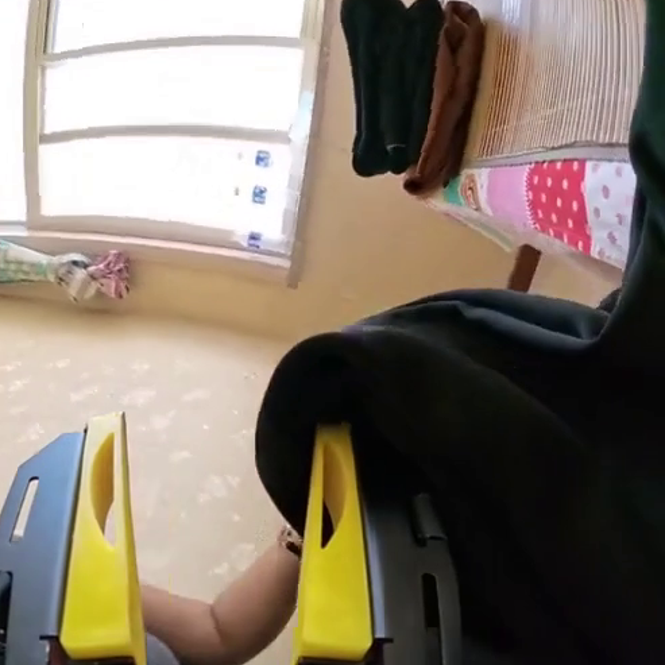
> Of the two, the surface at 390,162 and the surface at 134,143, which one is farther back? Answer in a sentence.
When the surface at 390,162 and the surface at 134,143 are compared by camera distance, the farther is the surface at 134,143.
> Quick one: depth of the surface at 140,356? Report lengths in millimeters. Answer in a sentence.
The depth of the surface at 140,356 is 1124 millimetres.
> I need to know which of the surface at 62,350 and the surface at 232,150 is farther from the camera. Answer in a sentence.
Comparing how far the surface at 62,350 and the surface at 232,150 are from the camera, the farther is the surface at 232,150.
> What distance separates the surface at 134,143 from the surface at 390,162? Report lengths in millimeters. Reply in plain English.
Straight-line distance, the surface at 134,143 to the surface at 390,162: 1248 millimetres.
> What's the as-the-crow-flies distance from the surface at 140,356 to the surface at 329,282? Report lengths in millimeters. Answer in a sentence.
Going straight from the surface at 140,356 to the surface at 329,282 covers 696 millimetres.
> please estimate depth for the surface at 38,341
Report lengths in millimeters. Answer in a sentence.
The estimated depth of the surface at 38,341 from the camera is 1059 millimetres.
